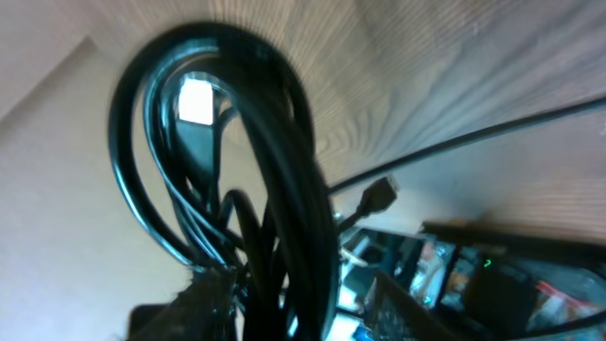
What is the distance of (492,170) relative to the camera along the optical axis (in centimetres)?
24.9

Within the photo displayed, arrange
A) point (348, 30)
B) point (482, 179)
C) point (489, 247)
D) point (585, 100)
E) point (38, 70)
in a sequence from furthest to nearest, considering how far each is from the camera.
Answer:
point (38, 70) > point (489, 247) > point (482, 179) > point (348, 30) > point (585, 100)

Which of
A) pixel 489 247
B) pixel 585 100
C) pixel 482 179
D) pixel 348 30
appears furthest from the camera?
pixel 489 247

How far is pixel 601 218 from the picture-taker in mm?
223

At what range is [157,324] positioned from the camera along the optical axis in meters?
0.061

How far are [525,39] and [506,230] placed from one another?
9.88 inches

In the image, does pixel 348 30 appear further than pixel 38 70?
No

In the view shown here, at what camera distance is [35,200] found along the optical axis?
76.7 centimetres

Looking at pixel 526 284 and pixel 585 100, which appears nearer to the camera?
pixel 585 100

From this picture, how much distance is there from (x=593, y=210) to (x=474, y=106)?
11.8cm

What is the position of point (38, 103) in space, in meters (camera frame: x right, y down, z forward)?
(-0.645, -0.163, 0.775)

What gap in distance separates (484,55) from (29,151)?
38.15 inches

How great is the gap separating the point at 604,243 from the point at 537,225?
0.045m

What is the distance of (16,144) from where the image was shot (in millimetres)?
765

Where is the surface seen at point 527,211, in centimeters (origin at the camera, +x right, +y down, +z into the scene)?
(19.3, 3.5, 27.4)

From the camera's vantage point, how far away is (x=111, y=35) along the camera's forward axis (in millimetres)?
587

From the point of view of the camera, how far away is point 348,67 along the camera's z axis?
239 mm

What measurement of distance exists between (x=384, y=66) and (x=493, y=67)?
0.069 m

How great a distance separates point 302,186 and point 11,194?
3.155 ft

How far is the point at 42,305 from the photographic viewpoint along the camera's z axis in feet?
2.497

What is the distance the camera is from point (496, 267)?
0.328m

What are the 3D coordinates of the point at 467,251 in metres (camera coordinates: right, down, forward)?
(0.186, 0.091, 0.362)

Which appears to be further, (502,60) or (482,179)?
(482,179)
